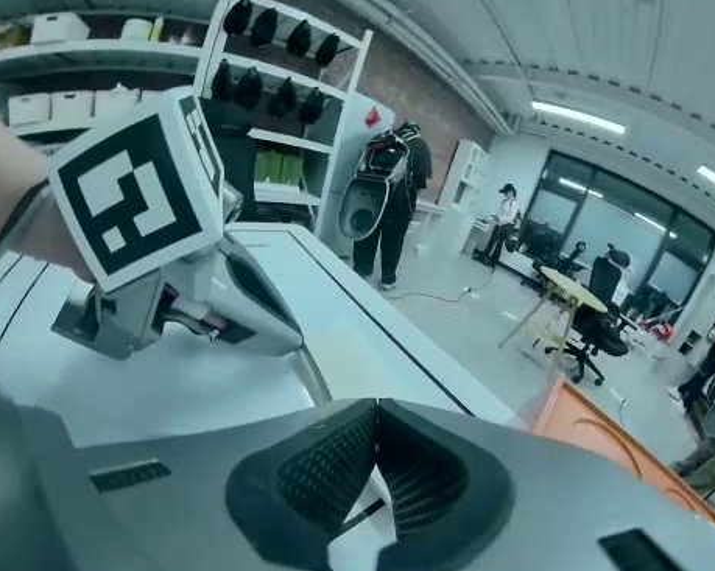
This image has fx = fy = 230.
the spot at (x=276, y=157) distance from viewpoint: 1.7 m.
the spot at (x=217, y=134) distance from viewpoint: 1.0 m.
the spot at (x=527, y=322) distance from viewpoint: 1.6 m.
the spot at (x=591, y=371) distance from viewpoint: 1.6 m.
